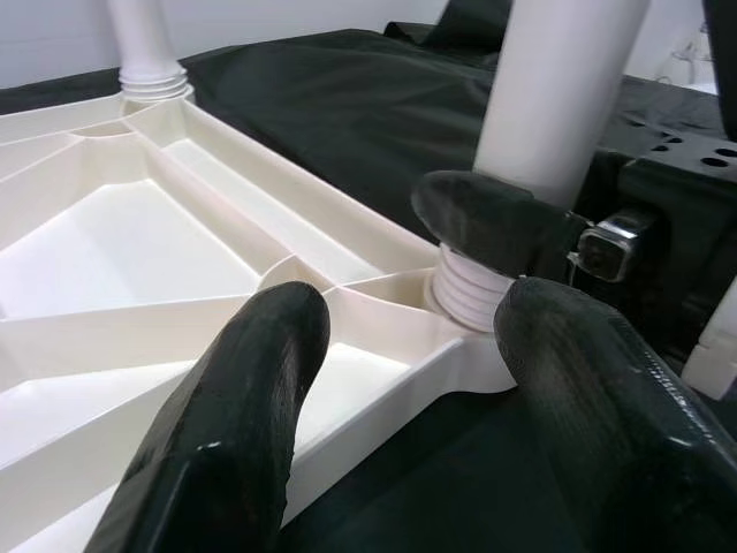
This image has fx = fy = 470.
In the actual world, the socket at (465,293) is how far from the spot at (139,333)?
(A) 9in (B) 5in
B
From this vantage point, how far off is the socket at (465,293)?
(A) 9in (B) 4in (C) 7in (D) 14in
C
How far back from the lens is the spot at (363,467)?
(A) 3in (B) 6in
B
